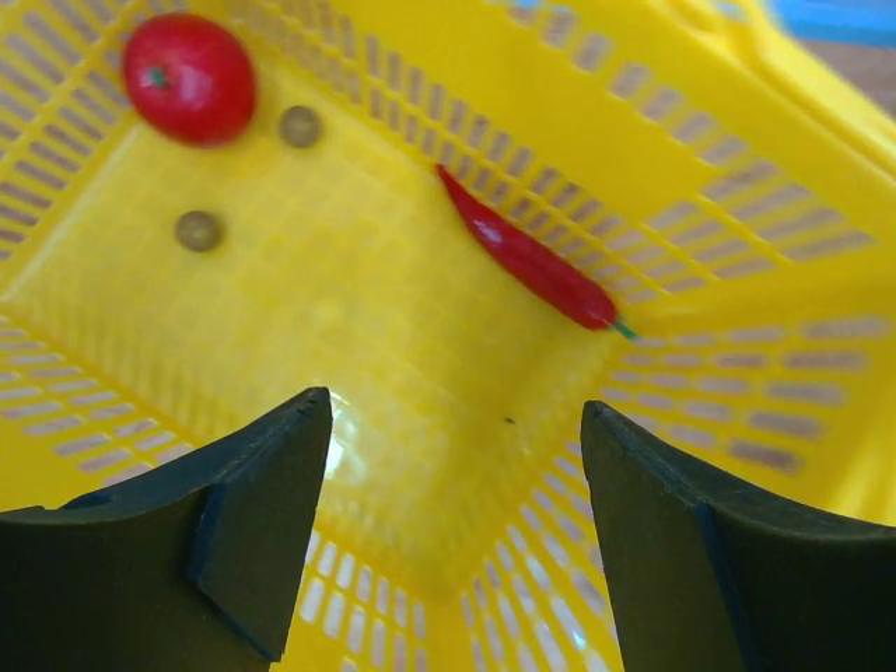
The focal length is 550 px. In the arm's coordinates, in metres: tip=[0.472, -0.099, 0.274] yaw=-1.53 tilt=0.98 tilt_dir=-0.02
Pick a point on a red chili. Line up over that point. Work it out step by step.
Red chili: pixel (524, 258)
Where the gripper would land: (428, 402)
Error right in the picture ≈ 0.062 m
Error up in the picture ≈ 0.100 m
Picture right, in the arm's axes = (cos(yaw), sin(yaw)) = (cos(-1.53), sin(-1.53)) = (0.041, -0.999)
Picture up, in the arm's axes = (-sin(yaw), cos(yaw)) = (0.999, 0.041)
Move = error right × picture right + error up × picture up = 0.062 × (0.041, -0.999) + 0.100 × (0.999, 0.041) = (0.102, -0.058) m
New position = tip + move = (0.472, -0.099) + (0.102, -0.058) = (0.574, -0.157) m
Distance to move = √(0.102² + (-0.058)²) = 0.117 m
Lined up before moving (within 0.02 m)? 0.117 ≥ 0.02, so no
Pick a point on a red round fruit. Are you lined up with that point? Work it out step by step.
Red round fruit: pixel (188, 69)
Where the gripper would land: (428, 402)
Error right in the picture ≈ -0.148 m
Error up in the picture ≈ 0.190 m
Picture right, in the arm's axes = (cos(yaw), sin(yaw)) = (cos(-1.53), sin(-1.53)) = (0.041, -0.999)
Picture up, in the arm's axes = (-sin(yaw), cos(yaw)) = (0.999, 0.041)
Move = error right × picture right + error up × picture up = -0.148 × (0.041, -0.999) + 0.190 × (0.999, 0.041) = (0.184, 0.156) m
New position = tip + move = (0.472, -0.099) + (0.184, 0.156) = (0.656, 0.057) m
Distance to move = √(0.184² + 0.156²) = 0.241 m
Lined up (within 0.02 m)? 0.241 ≥ 0.02, so no
